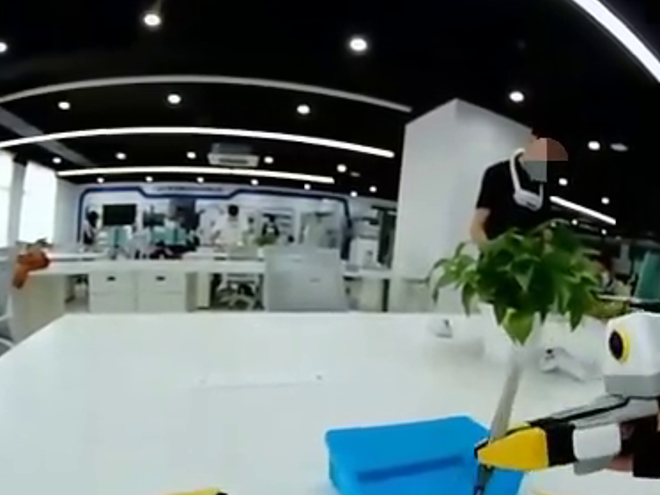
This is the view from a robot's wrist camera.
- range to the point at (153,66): 315.1 cm
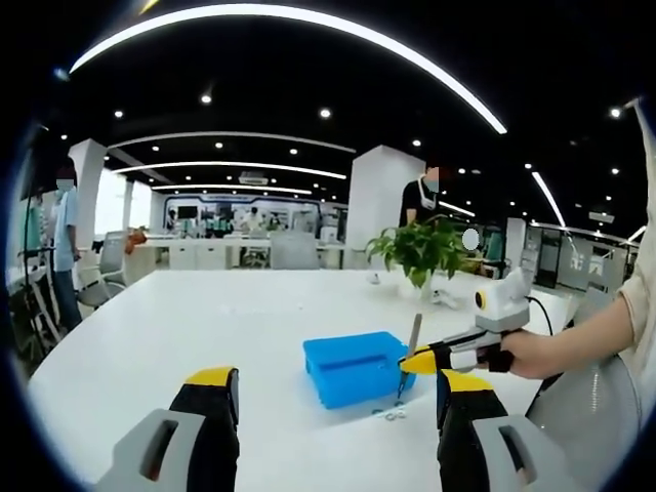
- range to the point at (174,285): 66.5 cm
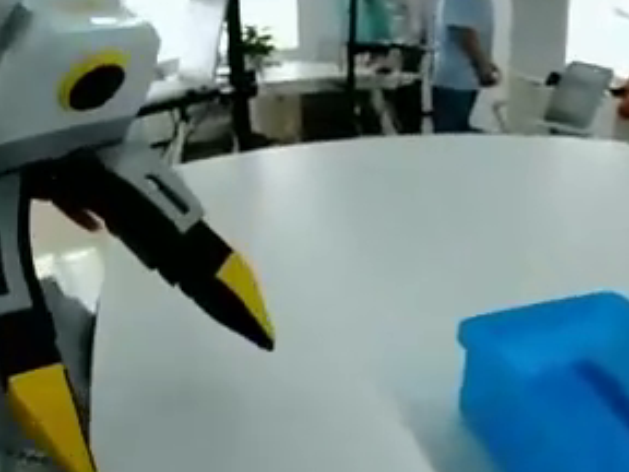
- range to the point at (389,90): 230.7 cm
